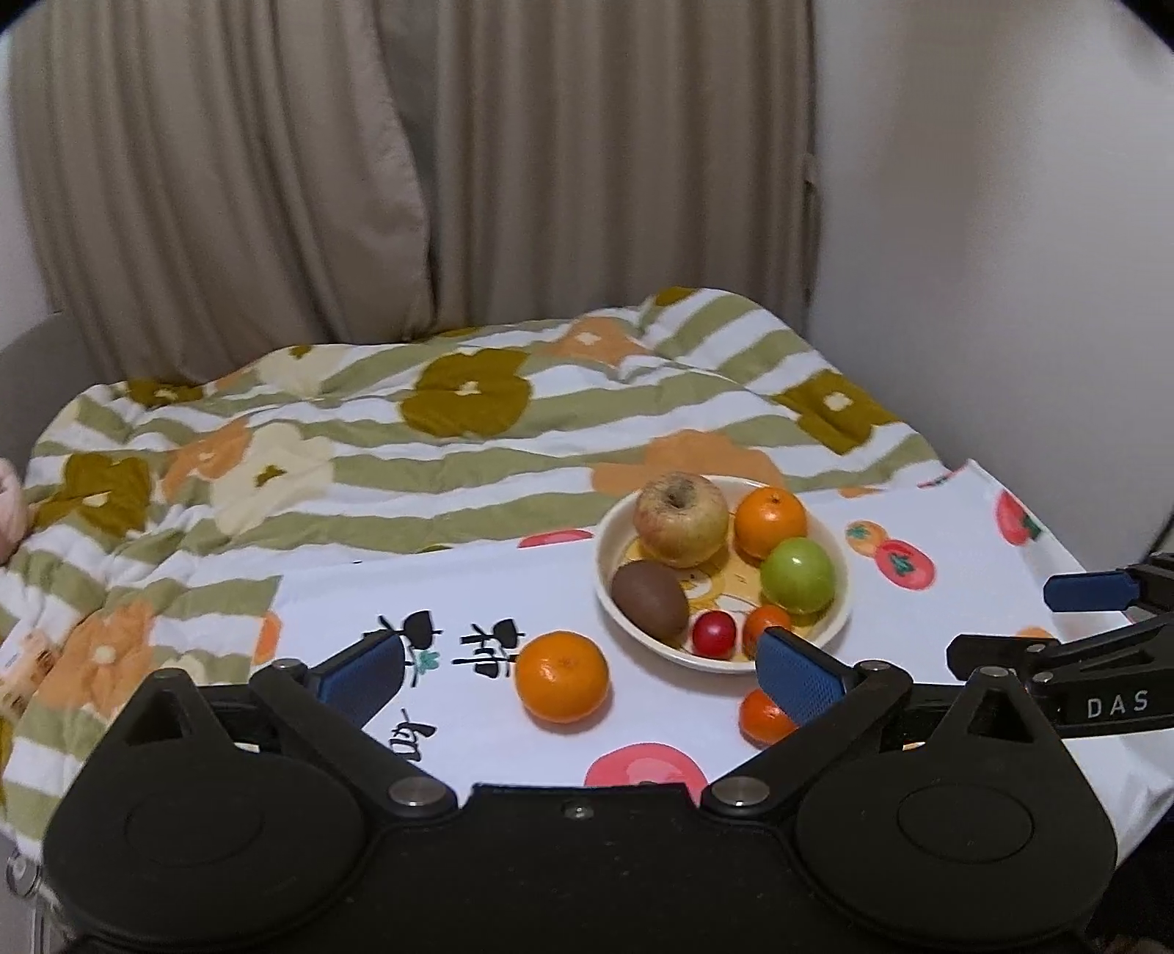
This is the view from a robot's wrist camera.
Q: Which direction, left or right from the camera's perspective, does the green apple located at <797, 574> travel if someone pushes it directly toward the orange located at <560, 671>?
(a) right
(b) left
A: b
Q: Suppose the green apple located at <797, 574> gets carried past the orange located at <560, 671> to its far side. Would it go right or left across the image?
(a) right
(b) left
A: b
